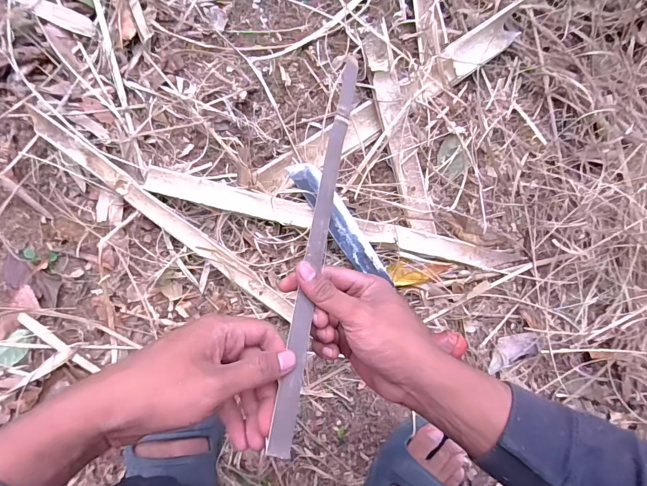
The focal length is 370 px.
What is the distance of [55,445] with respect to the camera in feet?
0.663

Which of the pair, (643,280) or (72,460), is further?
(643,280)

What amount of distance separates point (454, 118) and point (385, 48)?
144mm

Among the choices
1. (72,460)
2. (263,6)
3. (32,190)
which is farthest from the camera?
(263,6)

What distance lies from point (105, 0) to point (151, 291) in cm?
39.3

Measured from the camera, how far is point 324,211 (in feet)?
1.169

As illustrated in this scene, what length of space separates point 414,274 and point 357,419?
8.69 inches

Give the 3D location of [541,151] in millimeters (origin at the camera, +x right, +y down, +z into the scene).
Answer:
(328, -137, 565)

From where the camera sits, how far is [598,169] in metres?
0.572

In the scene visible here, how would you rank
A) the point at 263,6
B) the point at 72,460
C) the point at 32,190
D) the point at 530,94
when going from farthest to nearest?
the point at 530,94
the point at 263,6
the point at 32,190
the point at 72,460

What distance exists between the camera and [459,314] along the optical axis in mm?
555

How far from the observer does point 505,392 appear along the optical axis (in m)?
0.280

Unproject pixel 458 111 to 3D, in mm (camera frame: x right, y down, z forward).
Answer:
(199, -193, 553)

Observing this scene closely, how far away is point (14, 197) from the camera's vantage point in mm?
474

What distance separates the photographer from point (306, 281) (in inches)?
11.75

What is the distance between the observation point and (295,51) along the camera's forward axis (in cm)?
52.7

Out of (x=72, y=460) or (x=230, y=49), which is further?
(x=230, y=49)

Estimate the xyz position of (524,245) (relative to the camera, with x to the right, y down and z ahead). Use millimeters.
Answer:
(306, 4, 571)

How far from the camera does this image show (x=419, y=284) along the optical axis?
538 mm

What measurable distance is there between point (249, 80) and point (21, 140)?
301 mm

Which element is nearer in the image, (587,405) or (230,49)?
(230,49)

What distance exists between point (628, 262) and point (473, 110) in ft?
1.043

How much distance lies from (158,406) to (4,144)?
45.6cm
